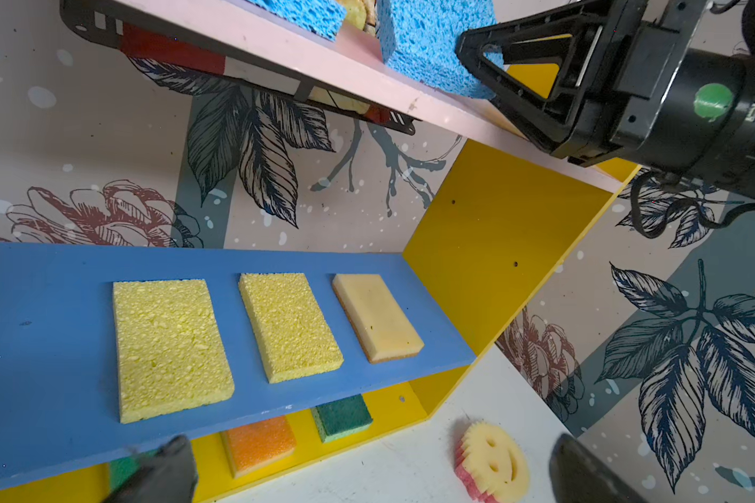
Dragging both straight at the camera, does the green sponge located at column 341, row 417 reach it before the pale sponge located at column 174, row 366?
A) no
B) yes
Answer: A) no
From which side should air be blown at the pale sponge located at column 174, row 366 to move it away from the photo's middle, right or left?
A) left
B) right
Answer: B) right
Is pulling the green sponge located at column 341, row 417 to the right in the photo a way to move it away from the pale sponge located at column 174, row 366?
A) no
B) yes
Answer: B) yes
